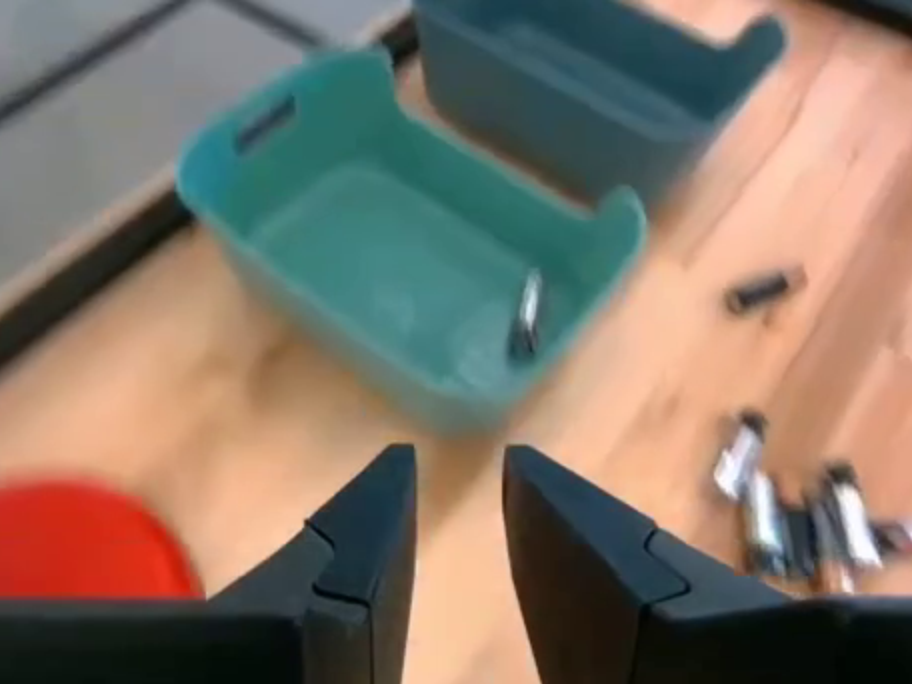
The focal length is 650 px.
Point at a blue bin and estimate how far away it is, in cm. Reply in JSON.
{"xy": [591, 111], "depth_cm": 34.1}
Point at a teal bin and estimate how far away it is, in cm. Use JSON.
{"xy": [383, 229], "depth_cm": 39.0}
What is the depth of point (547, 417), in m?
0.335
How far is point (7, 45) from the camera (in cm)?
172.3
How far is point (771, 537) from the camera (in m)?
0.294
